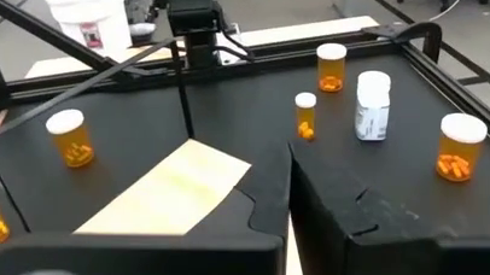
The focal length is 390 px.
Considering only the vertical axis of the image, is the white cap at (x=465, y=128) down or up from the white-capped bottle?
Down
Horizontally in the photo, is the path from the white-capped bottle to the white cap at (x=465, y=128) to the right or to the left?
Right
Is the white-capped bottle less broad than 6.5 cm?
Yes
